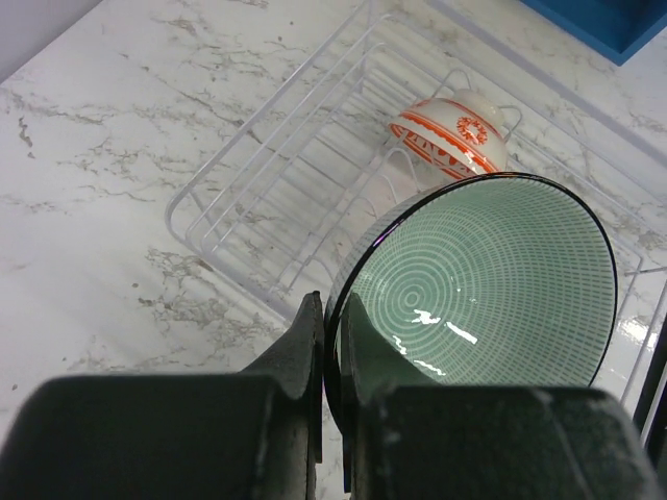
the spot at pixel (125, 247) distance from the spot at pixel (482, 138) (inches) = 12.6
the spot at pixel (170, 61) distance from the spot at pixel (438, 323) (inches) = 16.1
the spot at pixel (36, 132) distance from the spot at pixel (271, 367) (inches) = 17.0
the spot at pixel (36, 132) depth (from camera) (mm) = 386
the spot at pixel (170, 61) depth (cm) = 43.1
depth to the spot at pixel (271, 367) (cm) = 8.2
